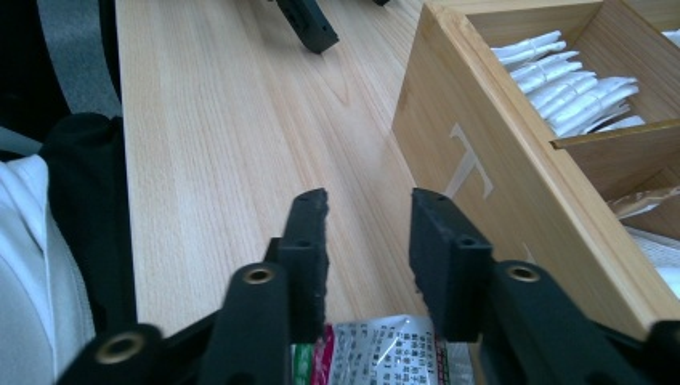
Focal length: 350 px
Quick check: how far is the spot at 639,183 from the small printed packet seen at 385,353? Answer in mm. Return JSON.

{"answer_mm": 123}

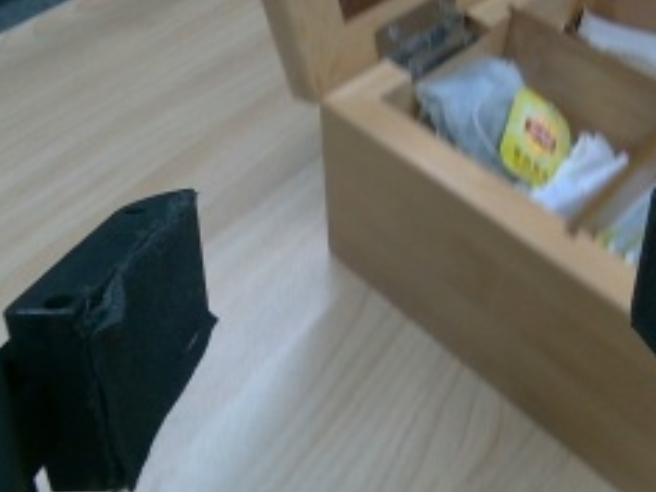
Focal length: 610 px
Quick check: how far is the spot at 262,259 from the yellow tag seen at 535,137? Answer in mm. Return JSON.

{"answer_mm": 109}

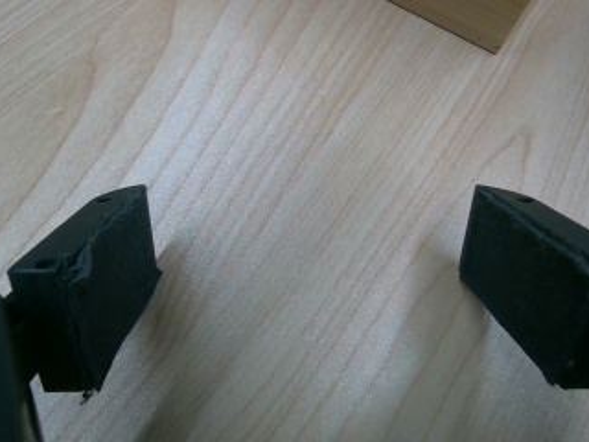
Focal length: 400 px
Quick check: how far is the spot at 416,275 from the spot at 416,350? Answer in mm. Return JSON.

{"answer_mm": 19}

